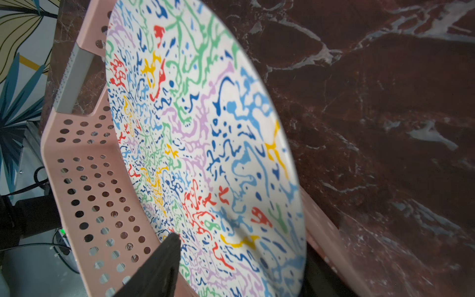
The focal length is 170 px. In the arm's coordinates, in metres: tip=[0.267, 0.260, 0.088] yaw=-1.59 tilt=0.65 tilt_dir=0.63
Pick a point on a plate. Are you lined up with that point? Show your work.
Plate: pixel (205, 154)
Going straight down, the gripper lands at: (242, 232)
Gap right in the image ≈ -0.024 m
Gap up in the image ≈ 0.046 m
Image right, in the arm's axes = (cos(yaw), sin(yaw)) = (cos(-1.59), sin(-1.59)) = (-0.019, -1.000)
Image up, in the arm's axes = (-sin(yaw), cos(yaw)) = (1.000, -0.019)
Move = gap right · image right + gap up · image up = -0.024 · (-0.019, -1.000) + 0.046 · (1.000, -0.019) = (0.046, 0.023) m
Target = tip + move = (0.267, 0.260) + (0.046, 0.023) = (0.313, 0.283) m
Distance to move = √(0.046² + 0.023²) = 0.051 m
Lined up (within 0.02 m)? 0.051 ≥ 0.02, so no
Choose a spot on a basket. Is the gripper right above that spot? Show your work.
Basket: pixel (90, 180)
Going straight down, the gripper lands at: (242, 232)
Gap right in the image ≈ -0.225 m
Gap up in the image ≈ 0.012 m
Image right, in the arm's axes = (cos(yaw), sin(yaw)) = (cos(-1.59), sin(-1.59)) = (-0.019, -1.000)
Image up, in the arm's axes = (-sin(yaw), cos(yaw)) = (1.000, -0.019)
Move = gap right · image right + gap up · image up = -0.225 · (-0.019, -1.000) + 0.012 · (1.000, -0.019) = (0.016, 0.225) m
Target = tip + move = (0.267, 0.260) + (0.016, 0.225) = (0.283, 0.485) m
Distance to move = √(0.016² + 0.225²) = 0.226 m
Lined up (within 0.02 m)? 0.226 ≥ 0.02, so no
